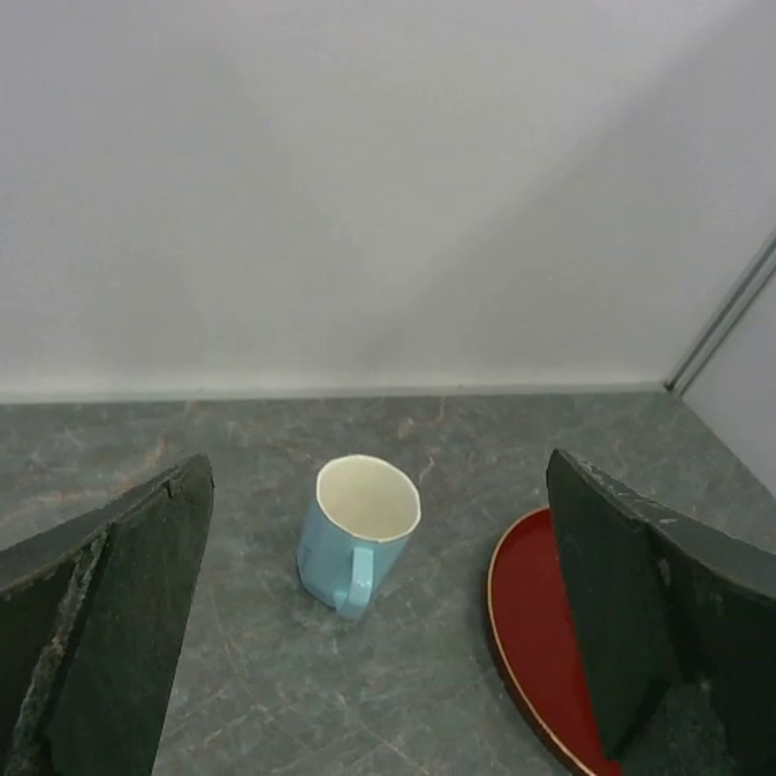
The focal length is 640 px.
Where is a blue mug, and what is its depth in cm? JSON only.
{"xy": [366, 510], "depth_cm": 52.3}
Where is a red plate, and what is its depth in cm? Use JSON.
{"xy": [534, 647], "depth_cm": 54.6}
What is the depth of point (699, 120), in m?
0.69
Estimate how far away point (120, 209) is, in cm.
53.9
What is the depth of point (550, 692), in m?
0.52
